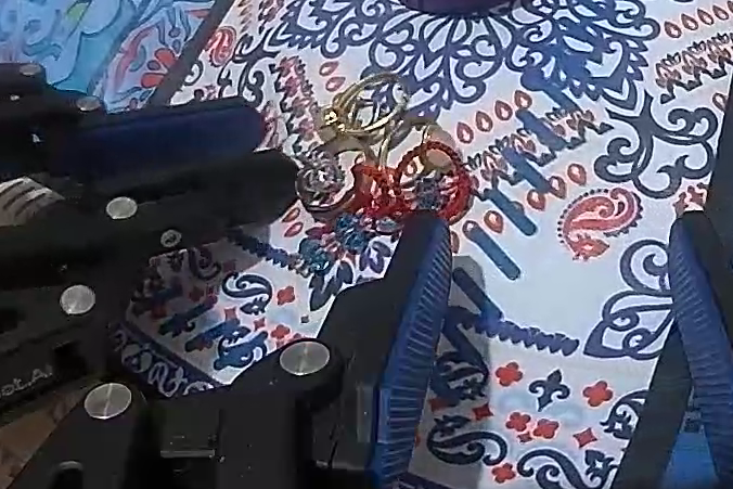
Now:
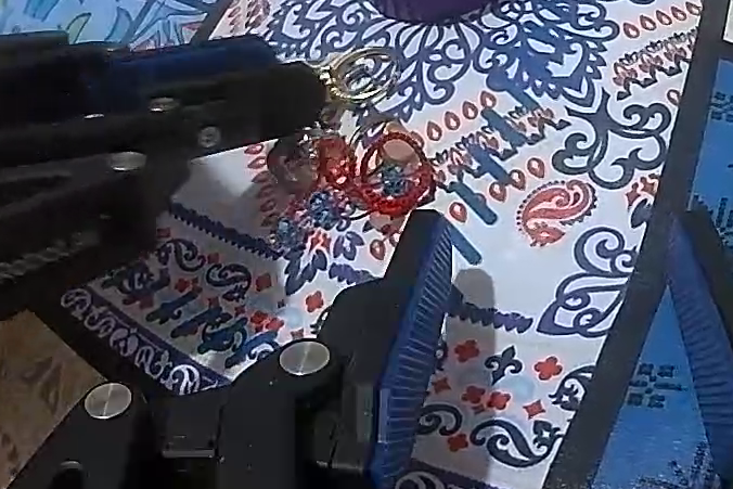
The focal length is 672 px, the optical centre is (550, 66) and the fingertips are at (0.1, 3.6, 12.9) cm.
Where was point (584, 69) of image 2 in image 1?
[625, 70]
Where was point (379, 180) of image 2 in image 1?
[414, 192]
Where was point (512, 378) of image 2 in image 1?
[559, 405]
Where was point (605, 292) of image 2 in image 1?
[655, 311]
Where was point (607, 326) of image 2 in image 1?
[658, 348]
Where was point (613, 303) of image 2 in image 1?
[663, 322]
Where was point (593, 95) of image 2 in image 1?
[635, 98]
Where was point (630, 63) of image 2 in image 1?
[673, 64]
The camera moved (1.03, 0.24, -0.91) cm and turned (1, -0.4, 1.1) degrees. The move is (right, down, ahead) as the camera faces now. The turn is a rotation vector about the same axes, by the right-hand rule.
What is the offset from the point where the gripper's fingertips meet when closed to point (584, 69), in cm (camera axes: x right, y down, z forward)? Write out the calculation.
Same point in image 1: (625, 70)
Lens distortion: small
Corrected for the turn = (625, 70) rotated by (-1, 0.4, -1.1) degrees = (630, 80)
Disparity in x = 630 − 584 = 46 px
Pixels from centre = 630 − 550 = 80 px
Depth = (focal length × move right − pixels from centre × move ahead) ÷ disparity = (672 × 1.03 − 80 × (-0.91)) ÷ 46 = (692.16 − (-72.8)) ÷ 46 = 764.96 ÷ 46 = 16.6 cm
Right of the camera = (x − centre x) × depth ÷ focal length = (584 − 550) × 16.6 ÷ 672 = 0.8 cm
Down from the camera = (y − centre y) × depth ÷ focal length = (69 − 66) × 16.6 ÷ 672 = 0.1 cm
Offset = (right, down, depth) − fingertips = (0.8, 0.1, 16.6) − (0.1, 3.6, 12.9) = (0.7, -3.5, 3.7) cm
Would the fingertips close on that exact spot? no
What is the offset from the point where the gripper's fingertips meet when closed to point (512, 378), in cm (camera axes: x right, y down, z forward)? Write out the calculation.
Same point in image 1: (559, 405)
Lens distortion: too large to triangulate
Estimated depth ≈ 11.3 cm
Right of the camera ≈ -0.7 cm
Down from the camera ≈ 5.7 cm
Offset = (right, down, depth) − fingertips = (-0.7, 5.7, 11.3) − (0.1, 3.6, 12.9) = (-0.8, 2.1, -1.6) cm
Would the fingertips close on that exact spot? maybe
